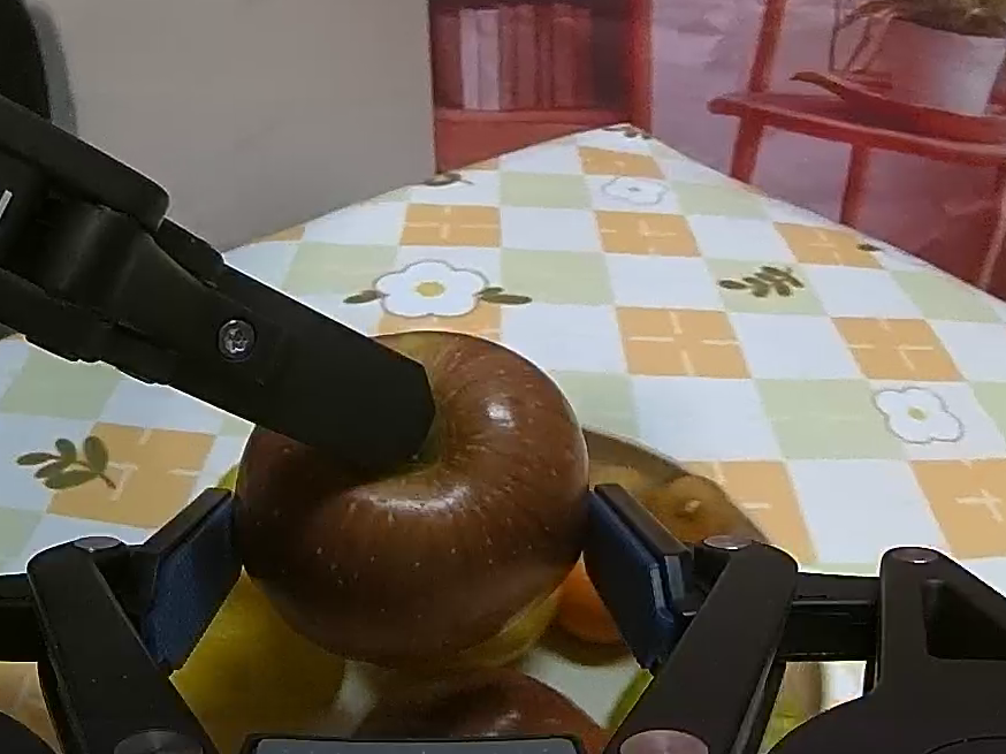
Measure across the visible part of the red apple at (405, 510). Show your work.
Real size ≈ 5.5 cm
Opposite edges: (274, 605), (564, 397)
Size in the image = √((564 - 274)² + (605 - 397)²) = 357 px
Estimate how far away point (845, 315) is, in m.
0.384
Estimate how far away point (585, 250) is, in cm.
45.0
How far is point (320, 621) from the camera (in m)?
0.120
